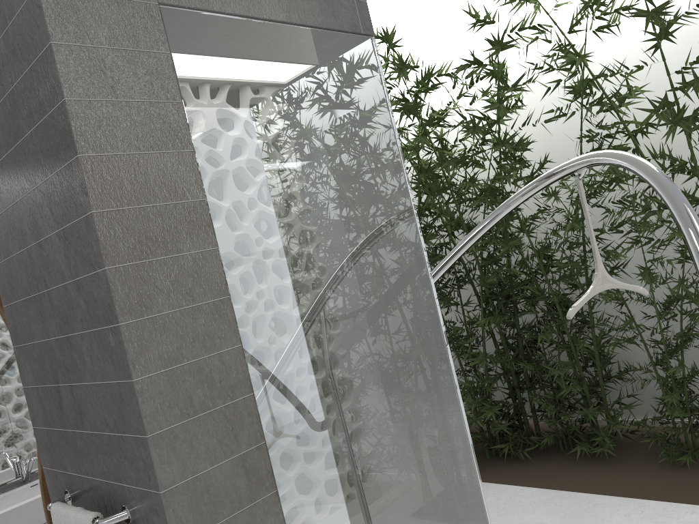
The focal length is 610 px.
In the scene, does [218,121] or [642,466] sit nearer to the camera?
[218,121]

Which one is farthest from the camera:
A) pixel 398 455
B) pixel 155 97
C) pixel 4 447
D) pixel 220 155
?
pixel 4 447

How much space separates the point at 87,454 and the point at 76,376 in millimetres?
229

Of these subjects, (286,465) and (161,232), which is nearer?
(161,232)

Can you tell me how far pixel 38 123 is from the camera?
151 cm

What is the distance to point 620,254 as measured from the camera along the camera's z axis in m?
3.92

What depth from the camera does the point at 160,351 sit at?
1.45 meters

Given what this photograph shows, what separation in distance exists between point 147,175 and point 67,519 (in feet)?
3.09

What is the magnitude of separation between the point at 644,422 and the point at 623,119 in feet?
7.29

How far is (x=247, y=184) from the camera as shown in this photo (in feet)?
5.64

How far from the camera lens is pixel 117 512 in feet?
5.21

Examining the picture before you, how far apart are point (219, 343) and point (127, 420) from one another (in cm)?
28

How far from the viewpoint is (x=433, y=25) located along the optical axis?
17.7 feet

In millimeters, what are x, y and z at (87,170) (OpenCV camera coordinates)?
(-605, -211, 1399)

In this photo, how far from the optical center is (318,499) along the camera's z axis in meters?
1.71

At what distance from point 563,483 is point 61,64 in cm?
393

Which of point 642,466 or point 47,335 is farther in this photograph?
point 642,466

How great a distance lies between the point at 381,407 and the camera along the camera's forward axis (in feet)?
6.39

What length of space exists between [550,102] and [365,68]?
3099mm

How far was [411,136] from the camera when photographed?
577 centimetres

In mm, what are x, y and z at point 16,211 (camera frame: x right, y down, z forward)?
(-945, -144, 1719)

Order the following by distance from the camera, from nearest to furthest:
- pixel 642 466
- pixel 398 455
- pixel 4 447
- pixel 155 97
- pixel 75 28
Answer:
pixel 75 28 → pixel 155 97 → pixel 398 455 → pixel 4 447 → pixel 642 466

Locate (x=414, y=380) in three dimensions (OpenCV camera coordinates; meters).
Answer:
(0.22, 0.41, 2.08)
